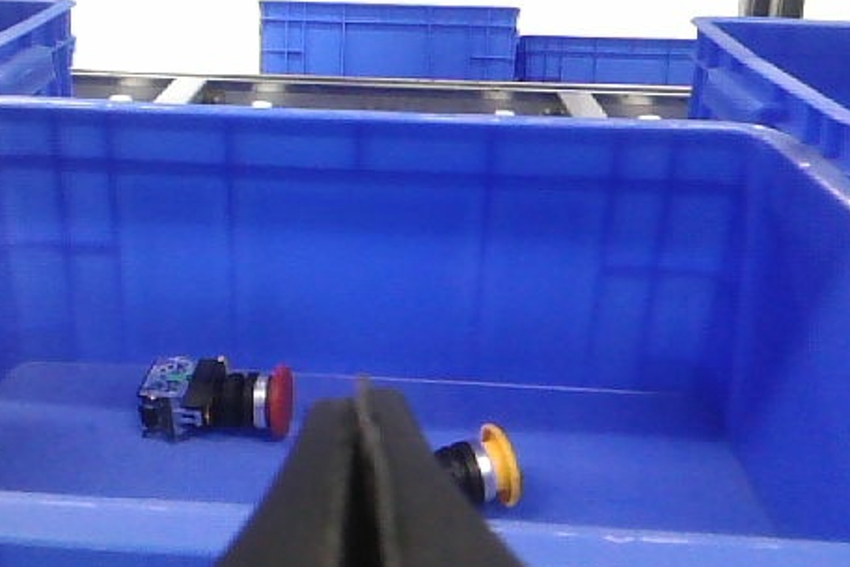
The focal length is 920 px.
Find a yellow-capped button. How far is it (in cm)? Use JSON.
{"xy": [481, 469], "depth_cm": 42.5}
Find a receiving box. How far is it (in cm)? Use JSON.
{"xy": [159, 515], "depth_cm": 19.7}
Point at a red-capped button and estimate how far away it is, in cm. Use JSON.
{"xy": [217, 400], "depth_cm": 48.0}
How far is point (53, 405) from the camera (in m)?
0.505
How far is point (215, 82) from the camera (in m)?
1.176
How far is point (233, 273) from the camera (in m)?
0.514
